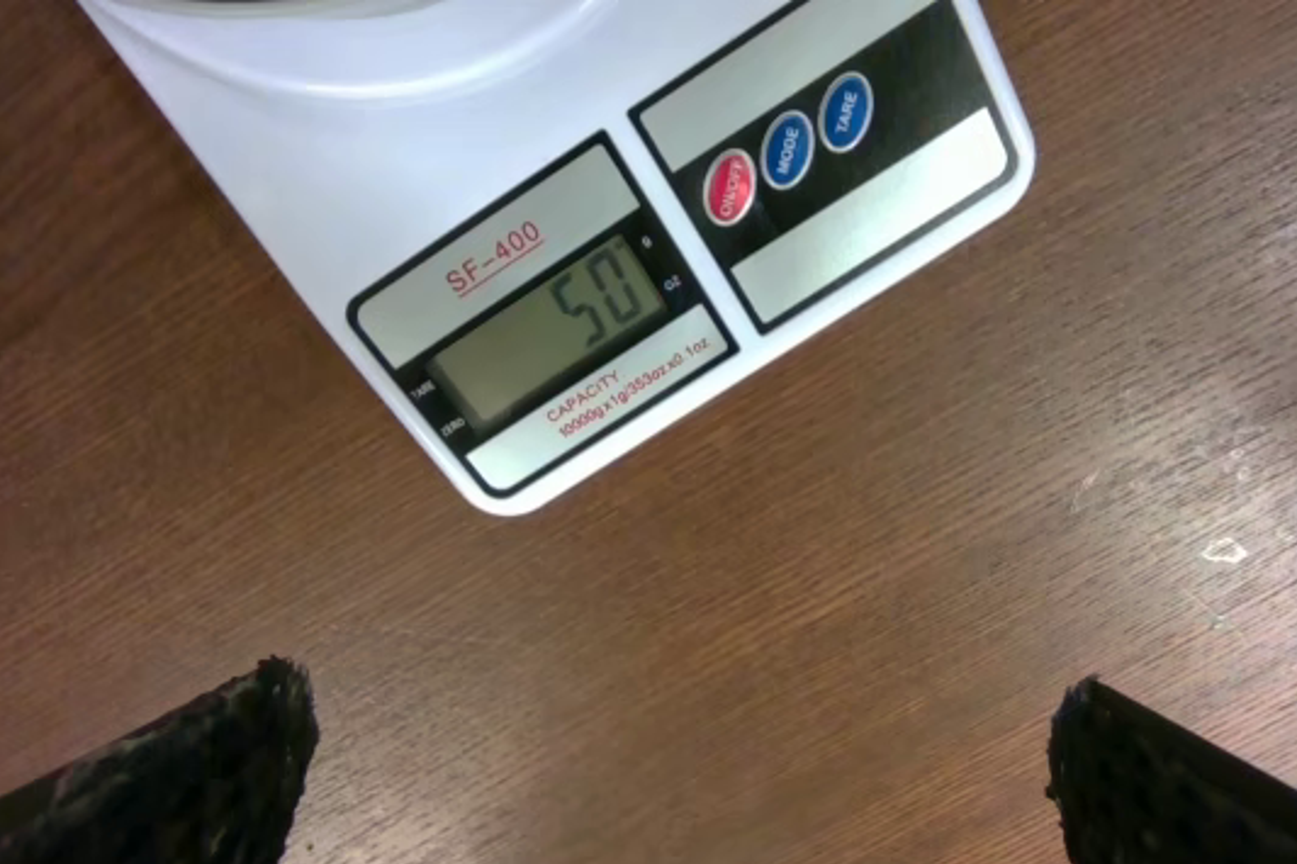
Looking at the display, how wide is it, in centimetres?
Answer: 1.9
From end to end, how long is the display, in centimetres?
Answer: 5.0
Tell me how far into the scene the scale sits, measured from the camera. [centimetres]
Answer: 16.6
Can you measure the scale at 575,195 to the display at 594,303, in centimetres?
Answer: 2.3
